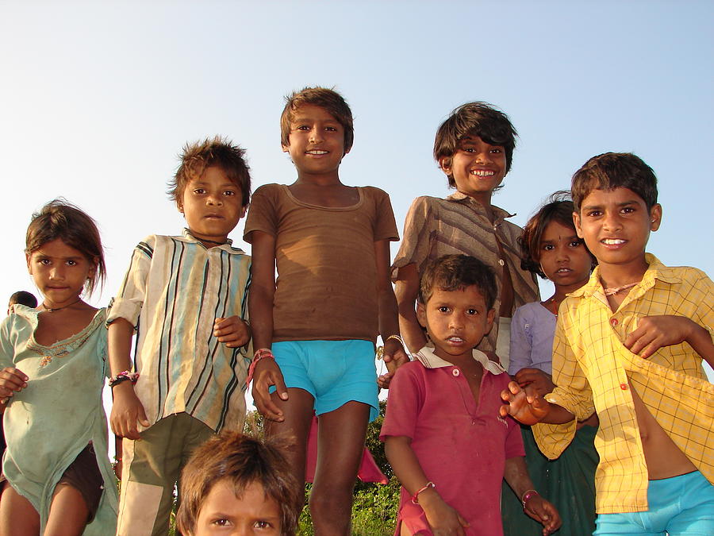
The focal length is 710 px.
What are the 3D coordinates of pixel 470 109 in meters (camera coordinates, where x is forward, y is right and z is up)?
(4.53, 0.73, 1.01)

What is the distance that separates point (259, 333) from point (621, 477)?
1.76 m

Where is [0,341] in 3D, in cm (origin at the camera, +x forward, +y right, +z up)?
(405, -205, -42)

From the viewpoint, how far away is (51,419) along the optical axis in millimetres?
3750

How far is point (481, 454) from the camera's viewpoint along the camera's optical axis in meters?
3.12

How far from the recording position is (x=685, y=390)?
9.21 feet

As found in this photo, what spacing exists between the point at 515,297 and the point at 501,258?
27 centimetres

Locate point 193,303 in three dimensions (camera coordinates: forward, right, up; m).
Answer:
(3.53, -0.82, -0.18)

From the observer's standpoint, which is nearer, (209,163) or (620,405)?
(620,405)

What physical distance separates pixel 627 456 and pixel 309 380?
1488 mm

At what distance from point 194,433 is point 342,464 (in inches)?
28.1

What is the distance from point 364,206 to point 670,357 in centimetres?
177

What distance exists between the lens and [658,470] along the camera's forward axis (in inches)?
110

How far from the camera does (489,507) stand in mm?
3037

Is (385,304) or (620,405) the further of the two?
(385,304)

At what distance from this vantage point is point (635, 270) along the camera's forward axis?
124 inches

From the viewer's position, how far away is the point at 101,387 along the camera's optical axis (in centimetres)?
394

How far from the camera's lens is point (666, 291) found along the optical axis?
2990mm

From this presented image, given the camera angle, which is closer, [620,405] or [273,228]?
[620,405]

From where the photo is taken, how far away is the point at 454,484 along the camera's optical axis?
3041mm

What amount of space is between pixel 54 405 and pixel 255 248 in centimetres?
137
